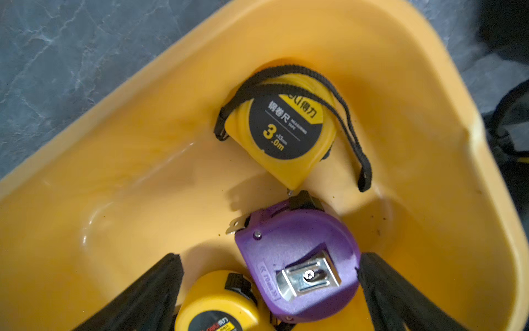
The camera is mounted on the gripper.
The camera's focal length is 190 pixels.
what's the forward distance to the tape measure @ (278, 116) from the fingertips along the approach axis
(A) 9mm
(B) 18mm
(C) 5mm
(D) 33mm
D
